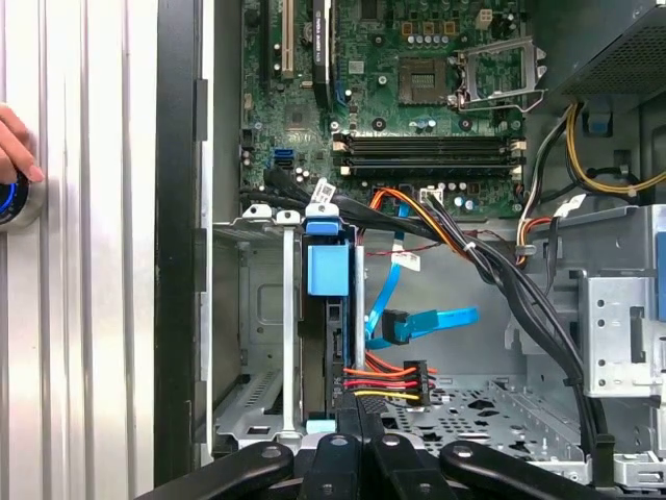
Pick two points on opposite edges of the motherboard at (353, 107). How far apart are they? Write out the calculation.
True size ≈ 23.6 cm
Opposite edges: (243, 105), (518, 110)
Size in the image = √((518 − 243)² + (110 − 105)²) = 275 px
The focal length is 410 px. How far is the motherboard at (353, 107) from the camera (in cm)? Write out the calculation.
Depth = focal length × true size ÷ size in the image = 410 × 23.6 ÷ 275 = 35.2 cm
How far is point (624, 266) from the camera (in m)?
0.229
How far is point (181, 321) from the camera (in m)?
0.200
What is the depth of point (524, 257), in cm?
32.4
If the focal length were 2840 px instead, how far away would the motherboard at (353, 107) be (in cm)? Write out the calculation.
Depth = focal length × true size ÷ size in the image = 2840 × 23.6 ÷ 275 = 243.7 cm
